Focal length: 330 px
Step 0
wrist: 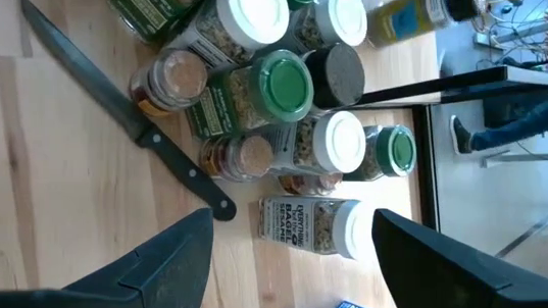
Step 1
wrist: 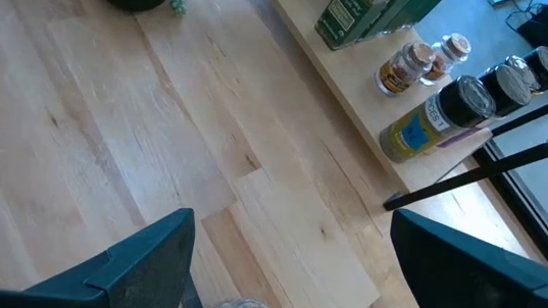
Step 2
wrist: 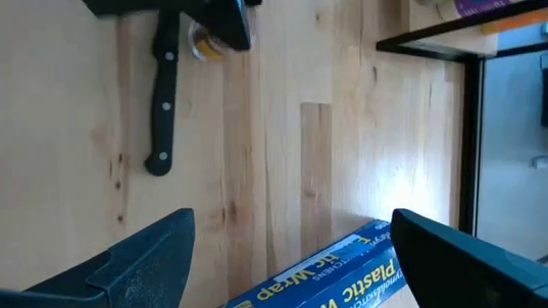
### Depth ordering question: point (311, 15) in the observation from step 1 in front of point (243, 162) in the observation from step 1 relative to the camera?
No

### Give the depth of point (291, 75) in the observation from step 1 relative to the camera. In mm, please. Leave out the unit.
422

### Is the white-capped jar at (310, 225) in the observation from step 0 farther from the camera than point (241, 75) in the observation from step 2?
No

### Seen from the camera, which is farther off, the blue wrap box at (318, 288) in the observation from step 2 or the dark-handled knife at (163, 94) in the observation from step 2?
blue wrap box

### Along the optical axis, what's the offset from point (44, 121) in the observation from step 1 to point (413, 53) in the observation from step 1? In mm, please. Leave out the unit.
77

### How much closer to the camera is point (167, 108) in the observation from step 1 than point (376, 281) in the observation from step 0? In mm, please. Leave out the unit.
93

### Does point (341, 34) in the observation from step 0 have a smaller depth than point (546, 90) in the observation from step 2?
Yes

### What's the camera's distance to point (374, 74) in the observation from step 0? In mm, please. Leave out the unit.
371

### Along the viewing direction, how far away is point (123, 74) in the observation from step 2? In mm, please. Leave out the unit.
251

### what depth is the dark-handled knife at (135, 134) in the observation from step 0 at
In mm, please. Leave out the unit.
243

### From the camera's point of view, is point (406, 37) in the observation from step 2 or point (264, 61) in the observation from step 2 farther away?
point (406, 37) in the observation from step 2

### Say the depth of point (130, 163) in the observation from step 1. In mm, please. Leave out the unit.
301

